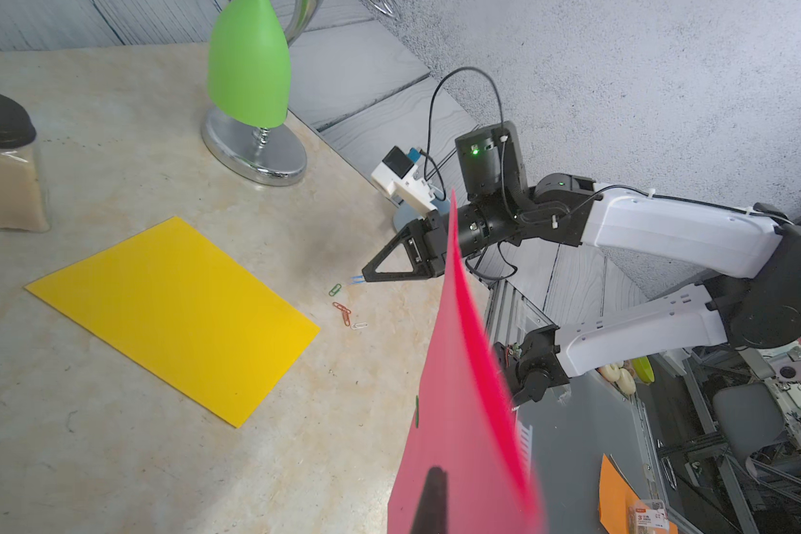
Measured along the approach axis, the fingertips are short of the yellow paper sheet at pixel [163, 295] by 0.237 m.
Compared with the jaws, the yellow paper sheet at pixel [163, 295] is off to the left.
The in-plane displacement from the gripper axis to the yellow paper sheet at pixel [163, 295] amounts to 0.287 m to the left and 0.063 m down.
